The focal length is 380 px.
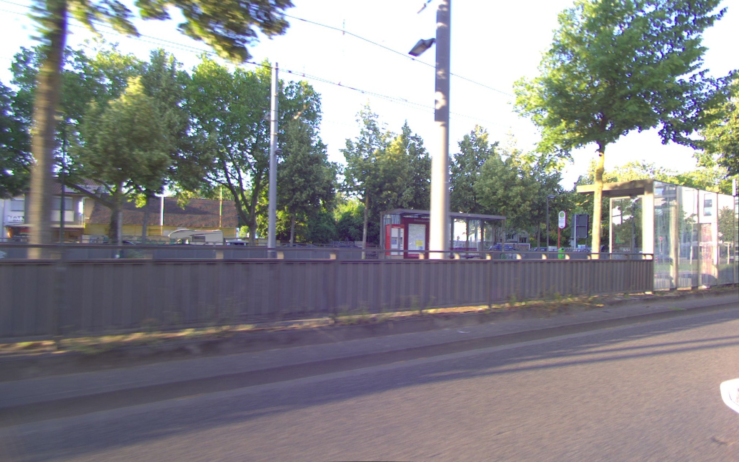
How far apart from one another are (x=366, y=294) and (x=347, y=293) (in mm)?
310

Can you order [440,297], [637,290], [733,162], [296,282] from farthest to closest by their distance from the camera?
[733,162] > [637,290] > [440,297] > [296,282]

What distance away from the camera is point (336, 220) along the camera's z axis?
2278 inches

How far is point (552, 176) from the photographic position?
4264cm

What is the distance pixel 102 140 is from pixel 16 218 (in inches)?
1970

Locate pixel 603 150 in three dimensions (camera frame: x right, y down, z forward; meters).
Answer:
(5.47, -1.90, 8.96)

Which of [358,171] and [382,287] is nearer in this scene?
[382,287]

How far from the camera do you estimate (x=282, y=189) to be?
28595mm

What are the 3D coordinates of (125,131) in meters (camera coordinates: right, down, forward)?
(-9.09, -3.64, 13.95)

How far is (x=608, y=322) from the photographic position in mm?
6906

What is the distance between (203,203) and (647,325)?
50945 millimetres

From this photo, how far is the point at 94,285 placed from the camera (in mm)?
3729

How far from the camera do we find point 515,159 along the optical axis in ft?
76.8

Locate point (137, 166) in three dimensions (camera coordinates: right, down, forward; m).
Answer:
(-8.51, -2.33, 13.73)

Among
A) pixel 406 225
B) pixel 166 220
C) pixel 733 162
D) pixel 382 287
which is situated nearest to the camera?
pixel 382 287

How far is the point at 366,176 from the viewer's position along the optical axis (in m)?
17.4

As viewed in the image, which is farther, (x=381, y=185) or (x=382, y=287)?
(x=381, y=185)

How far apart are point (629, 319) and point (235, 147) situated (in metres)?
33.3

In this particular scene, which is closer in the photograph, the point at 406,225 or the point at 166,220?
the point at 406,225

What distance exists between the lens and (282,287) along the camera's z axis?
15.3 feet

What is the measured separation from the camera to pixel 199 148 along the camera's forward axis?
80.6ft

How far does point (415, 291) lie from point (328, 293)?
4.60ft

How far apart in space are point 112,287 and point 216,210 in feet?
162
